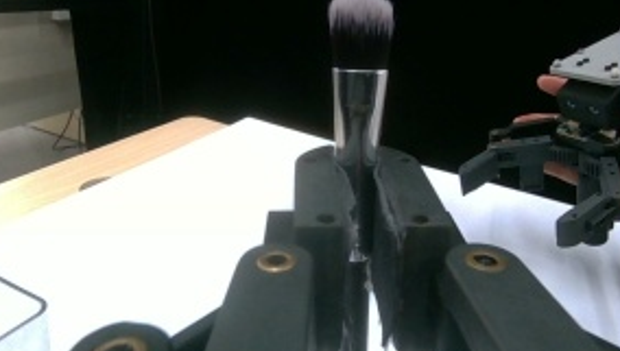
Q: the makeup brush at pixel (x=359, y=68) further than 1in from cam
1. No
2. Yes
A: 2
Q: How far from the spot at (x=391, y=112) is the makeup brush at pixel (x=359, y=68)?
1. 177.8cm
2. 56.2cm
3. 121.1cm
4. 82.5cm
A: 3
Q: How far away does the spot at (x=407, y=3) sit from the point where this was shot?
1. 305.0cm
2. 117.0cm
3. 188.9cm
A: 2
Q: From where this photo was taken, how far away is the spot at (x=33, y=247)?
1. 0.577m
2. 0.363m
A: 2
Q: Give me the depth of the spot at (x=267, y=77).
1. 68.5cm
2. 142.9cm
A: 2
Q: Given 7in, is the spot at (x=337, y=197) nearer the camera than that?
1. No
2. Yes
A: 2
